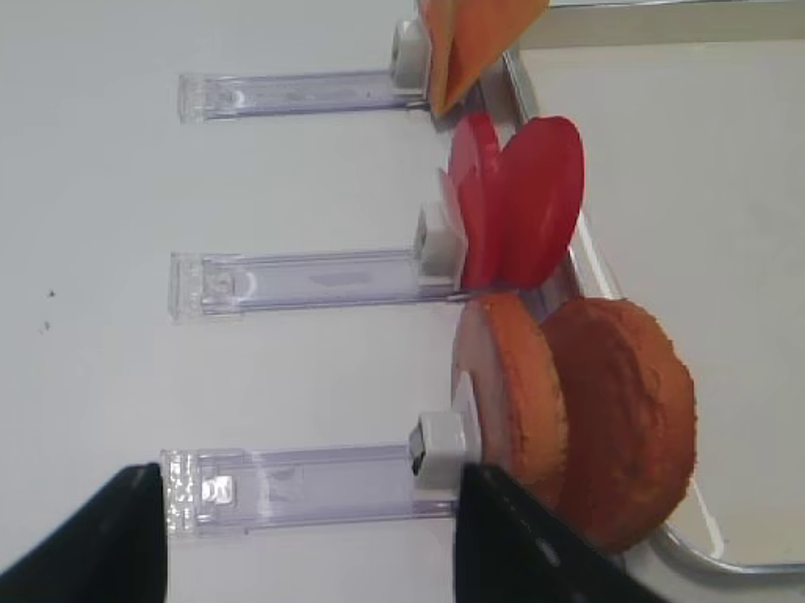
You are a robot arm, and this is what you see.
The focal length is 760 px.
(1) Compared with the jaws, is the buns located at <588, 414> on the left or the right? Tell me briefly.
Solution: Right for the buns located at <588, 414>.
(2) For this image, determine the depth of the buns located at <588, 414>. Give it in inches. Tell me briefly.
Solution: The buns located at <588, 414> sit about 11.0 inches away.
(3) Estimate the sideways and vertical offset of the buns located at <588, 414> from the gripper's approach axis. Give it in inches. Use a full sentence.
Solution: It's 4.1 inches to the right and 2.6 inches down in the gripper's frame.
